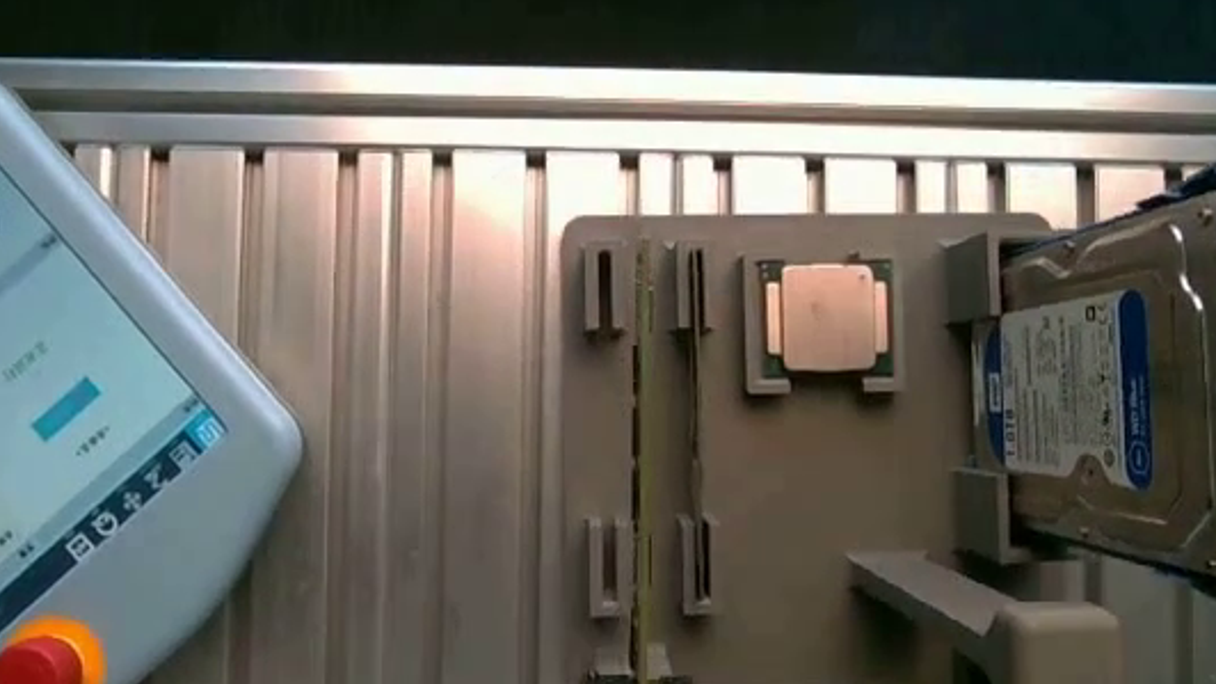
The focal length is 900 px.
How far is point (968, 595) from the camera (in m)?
0.301
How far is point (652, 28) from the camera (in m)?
1.242
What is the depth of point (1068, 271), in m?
0.296
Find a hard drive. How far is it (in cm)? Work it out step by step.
Location: (1141, 380)
Edges: (1147, 211), (1147, 561)
Size in the image = 561 − 211 = 350 px
True size ≈ 10.1 cm
Depth = focal length × true size ÷ size in the image = 900 × 10.1 ÷ 350 = 26.0 cm
